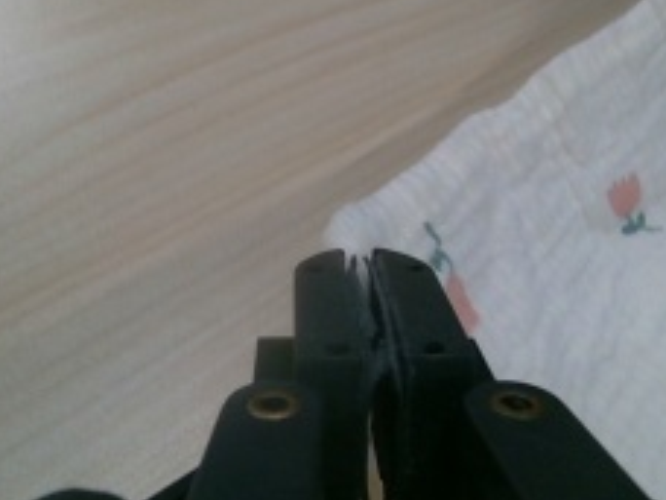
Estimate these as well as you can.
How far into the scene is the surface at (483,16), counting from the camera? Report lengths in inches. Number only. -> 10.6
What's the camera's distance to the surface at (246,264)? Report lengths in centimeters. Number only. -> 16.5
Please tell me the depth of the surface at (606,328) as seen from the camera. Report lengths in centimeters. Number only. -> 18.7
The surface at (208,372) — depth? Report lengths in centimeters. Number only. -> 14.6
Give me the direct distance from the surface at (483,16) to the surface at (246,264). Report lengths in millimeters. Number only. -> 169
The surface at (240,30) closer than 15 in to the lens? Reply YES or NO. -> YES.
